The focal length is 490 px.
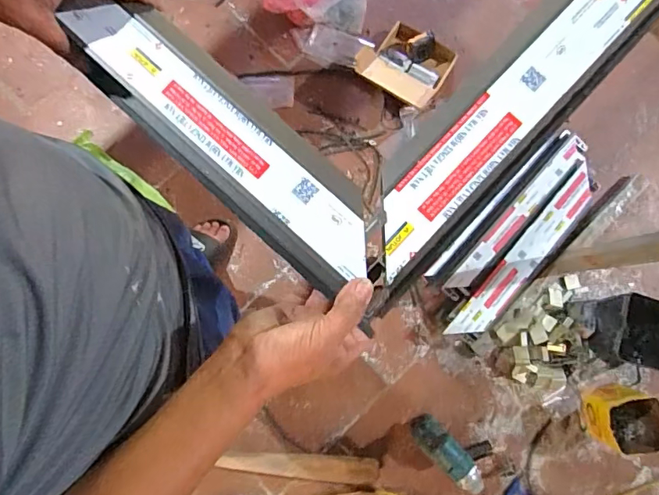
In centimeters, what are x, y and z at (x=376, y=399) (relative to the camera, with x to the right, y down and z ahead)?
(12.3, 38.5, 126.2)

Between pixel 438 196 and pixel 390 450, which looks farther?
pixel 390 450

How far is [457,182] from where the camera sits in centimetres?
42.2

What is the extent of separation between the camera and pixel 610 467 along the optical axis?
1199 millimetres

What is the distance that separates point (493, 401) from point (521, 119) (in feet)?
3.25

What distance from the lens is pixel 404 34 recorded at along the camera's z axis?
131.8 centimetres

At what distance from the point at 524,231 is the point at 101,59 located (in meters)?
1.02

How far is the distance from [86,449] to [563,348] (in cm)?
115.2

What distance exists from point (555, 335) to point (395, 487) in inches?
21.41

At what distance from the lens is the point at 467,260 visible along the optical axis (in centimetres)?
121.1

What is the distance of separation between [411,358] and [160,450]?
972 mm

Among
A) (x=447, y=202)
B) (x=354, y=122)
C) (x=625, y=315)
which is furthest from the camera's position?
(x=354, y=122)

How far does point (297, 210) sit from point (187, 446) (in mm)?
199

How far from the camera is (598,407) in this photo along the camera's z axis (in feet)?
3.73

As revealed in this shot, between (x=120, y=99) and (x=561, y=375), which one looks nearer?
(x=120, y=99)

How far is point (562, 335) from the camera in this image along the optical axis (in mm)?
1216

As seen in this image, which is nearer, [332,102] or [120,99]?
[120,99]

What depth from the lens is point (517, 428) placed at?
1.22m

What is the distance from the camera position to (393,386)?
127.3 cm

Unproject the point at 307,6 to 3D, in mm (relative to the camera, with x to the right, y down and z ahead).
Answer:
(-55, -616, 1259)

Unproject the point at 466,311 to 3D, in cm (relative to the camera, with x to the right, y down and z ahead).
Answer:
(33.7, 15.6, 120.0)

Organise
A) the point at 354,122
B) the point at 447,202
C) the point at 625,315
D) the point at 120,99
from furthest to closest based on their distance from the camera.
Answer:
1. the point at 354,122
2. the point at 625,315
3. the point at 120,99
4. the point at 447,202

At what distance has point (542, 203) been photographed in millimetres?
1220
